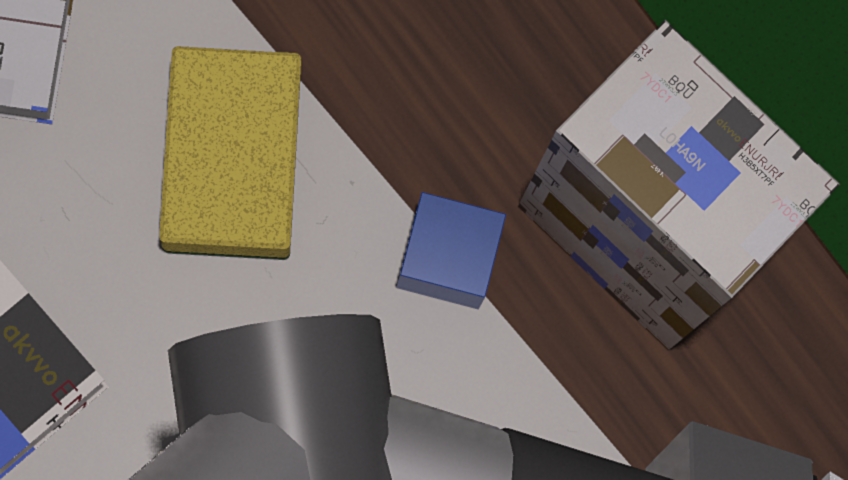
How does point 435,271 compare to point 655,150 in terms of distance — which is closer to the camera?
point 655,150

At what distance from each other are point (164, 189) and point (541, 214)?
0.169 meters

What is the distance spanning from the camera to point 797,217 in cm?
100.6

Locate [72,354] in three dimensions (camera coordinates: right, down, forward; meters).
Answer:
(-0.154, 0.050, 1.123)

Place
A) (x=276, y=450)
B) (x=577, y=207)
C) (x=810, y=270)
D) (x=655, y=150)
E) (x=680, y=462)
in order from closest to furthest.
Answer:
1. (x=276, y=450)
2. (x=680, y=462)
3. (x=655, y=150)
4. (x=577, y=207)
5. (x=810, y=270)

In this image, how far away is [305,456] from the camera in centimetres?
82.7

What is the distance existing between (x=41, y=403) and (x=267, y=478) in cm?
32.9

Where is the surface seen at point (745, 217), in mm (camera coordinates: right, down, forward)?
(126, -9, 1005)

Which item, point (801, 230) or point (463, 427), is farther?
point (801, 230)

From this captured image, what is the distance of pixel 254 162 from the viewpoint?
113.5cm

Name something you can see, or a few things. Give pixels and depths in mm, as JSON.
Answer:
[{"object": "box", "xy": [672, 187], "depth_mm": 1006}, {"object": "sponge", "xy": [230, 153], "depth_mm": 1135}]

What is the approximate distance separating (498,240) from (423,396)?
3.23 inches

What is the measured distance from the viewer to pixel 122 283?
3.798ft

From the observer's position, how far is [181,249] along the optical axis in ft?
3.763

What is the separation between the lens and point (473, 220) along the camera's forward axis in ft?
3.712

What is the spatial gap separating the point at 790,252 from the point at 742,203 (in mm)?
178

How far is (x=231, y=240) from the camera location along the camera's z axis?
3.704ft

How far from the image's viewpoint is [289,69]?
1.143 meters
